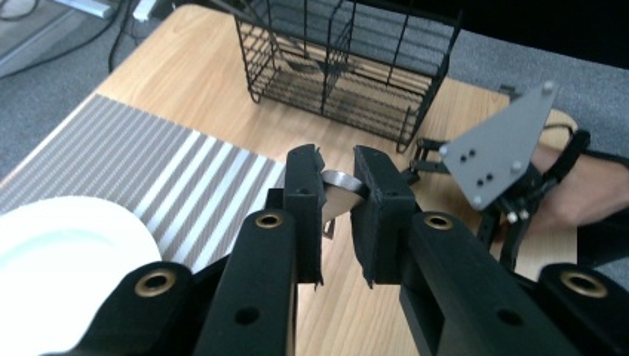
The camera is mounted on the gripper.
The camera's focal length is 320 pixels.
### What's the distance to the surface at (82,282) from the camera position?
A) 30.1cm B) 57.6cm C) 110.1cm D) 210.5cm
A)

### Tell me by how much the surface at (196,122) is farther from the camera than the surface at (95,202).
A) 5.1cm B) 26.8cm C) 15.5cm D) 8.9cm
D)

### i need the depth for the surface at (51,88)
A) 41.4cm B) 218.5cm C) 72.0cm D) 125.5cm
D)

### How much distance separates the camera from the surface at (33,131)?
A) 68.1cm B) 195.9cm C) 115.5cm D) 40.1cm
C)

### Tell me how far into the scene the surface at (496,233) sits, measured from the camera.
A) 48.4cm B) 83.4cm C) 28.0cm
C)

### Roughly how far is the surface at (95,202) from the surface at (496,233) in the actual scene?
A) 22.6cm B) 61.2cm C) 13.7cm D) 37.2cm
D)

